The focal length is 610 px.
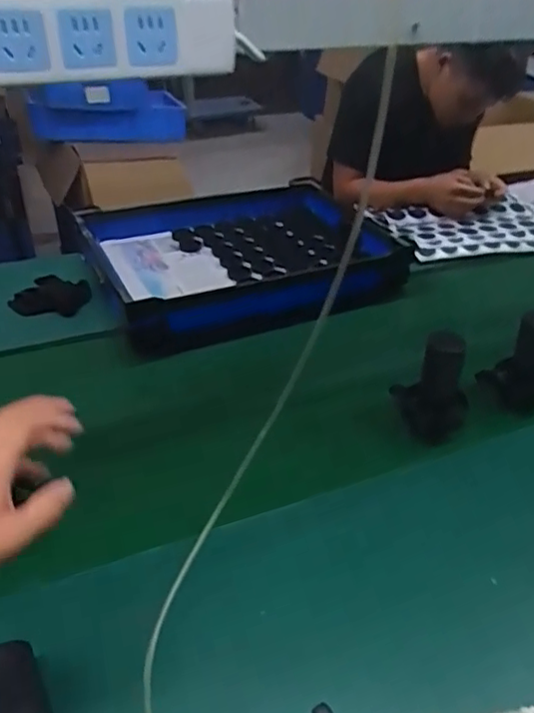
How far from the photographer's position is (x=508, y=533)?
841mm

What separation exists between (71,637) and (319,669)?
28.1cm

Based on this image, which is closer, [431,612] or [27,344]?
[431,612]

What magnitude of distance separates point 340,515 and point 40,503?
0.47 m

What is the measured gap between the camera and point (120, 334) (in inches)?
44.23

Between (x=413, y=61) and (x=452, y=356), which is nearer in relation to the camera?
(x=452, y=356)

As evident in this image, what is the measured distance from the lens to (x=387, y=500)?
2.794 feet

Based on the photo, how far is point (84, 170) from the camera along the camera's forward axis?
2669 mm

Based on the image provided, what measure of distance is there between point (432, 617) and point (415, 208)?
3.788ft

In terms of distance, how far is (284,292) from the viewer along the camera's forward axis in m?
1.17

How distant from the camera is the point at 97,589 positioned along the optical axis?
27.61 inches

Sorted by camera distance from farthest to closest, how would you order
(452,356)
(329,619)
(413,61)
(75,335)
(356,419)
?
(413,61), (75,335), (356,419), (452,356), (329,619)

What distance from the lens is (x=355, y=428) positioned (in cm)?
101.0

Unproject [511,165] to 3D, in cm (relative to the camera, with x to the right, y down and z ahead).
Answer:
(105.9, -82.7, 264.3)

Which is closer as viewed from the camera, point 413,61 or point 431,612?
point 431,612

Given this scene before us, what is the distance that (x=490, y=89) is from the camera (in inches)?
60.64

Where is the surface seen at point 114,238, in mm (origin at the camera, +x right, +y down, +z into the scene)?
(-359, -278, 1445)

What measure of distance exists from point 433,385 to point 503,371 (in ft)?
0.69

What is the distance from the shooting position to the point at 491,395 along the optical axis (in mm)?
1046

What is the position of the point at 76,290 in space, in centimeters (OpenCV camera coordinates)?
(-39.1, -13.6, 125.6)

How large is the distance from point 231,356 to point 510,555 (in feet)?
1.94

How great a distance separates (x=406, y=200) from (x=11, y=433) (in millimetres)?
1419

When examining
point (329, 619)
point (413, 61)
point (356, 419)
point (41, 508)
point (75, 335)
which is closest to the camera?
point (41, 508)
